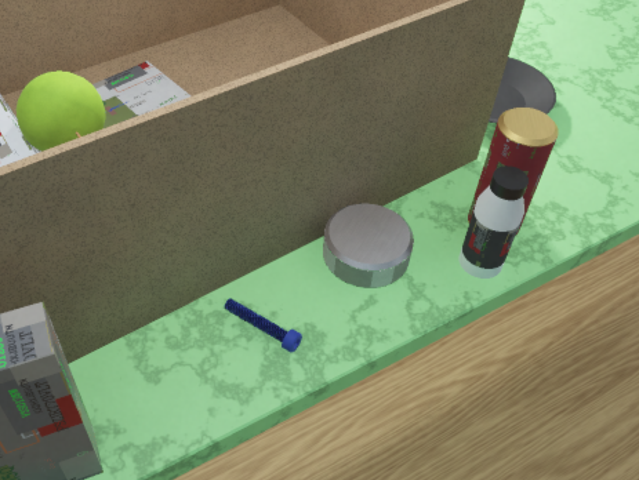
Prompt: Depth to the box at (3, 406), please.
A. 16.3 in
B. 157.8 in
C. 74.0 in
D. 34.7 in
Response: A. 16.3 in

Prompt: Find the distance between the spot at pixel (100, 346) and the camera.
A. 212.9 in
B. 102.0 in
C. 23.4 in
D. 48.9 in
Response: C. 23.4 in

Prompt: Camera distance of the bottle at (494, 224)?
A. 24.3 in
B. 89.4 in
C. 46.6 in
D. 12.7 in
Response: A. 24.3 in

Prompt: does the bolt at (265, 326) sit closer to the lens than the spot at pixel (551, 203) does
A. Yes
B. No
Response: A. Yes

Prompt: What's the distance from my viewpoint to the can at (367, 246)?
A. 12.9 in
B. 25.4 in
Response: B. 25.4 in

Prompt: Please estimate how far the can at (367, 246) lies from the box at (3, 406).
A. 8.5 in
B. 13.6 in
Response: B. 13.6 in

